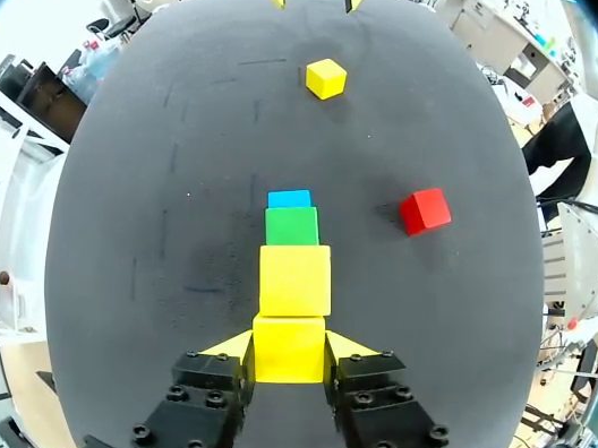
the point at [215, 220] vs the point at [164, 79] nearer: The point at [215, 220]
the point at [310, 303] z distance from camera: 4.1 in
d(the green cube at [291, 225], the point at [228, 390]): 3.7 in
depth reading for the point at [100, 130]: 8.9 in
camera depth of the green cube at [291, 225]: 5.4 in
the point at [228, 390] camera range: 2.5 in
